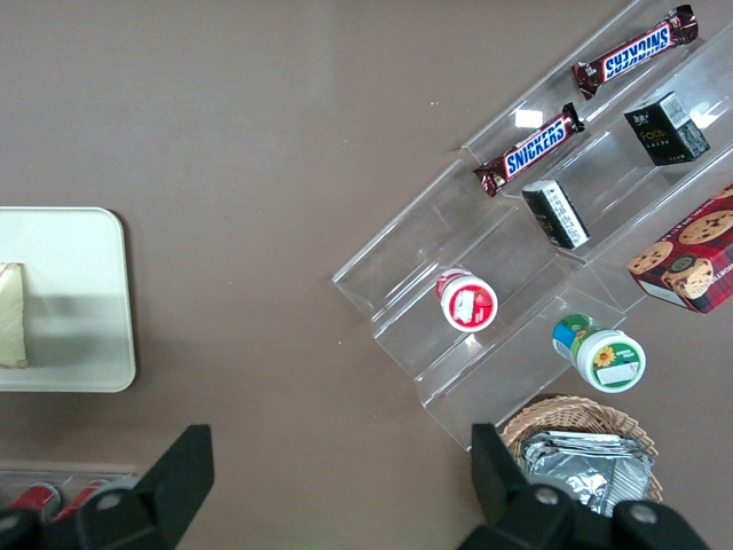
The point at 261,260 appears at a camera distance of 615 millimeters.
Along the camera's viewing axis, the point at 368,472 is 664 millimeters out.
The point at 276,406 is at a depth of 648 millimeters.
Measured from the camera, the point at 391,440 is 655 millimeters away.
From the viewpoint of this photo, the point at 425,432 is 655 millimeters away.
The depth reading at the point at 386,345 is 604 millimeters.
